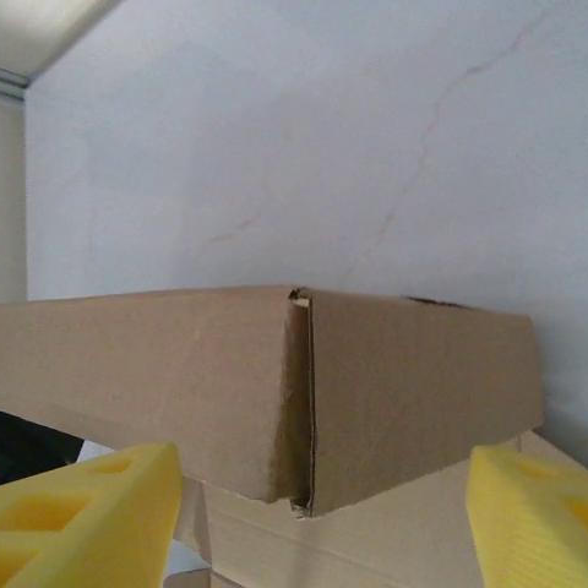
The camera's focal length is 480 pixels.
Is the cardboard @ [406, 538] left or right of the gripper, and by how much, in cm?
Right by 5.2 centimetres.
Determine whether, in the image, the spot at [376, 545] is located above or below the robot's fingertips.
Below.
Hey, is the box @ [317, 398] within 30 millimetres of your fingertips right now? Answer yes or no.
Yes.
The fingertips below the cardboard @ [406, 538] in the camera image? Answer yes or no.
No.
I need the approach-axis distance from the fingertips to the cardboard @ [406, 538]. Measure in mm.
128 millimetres.
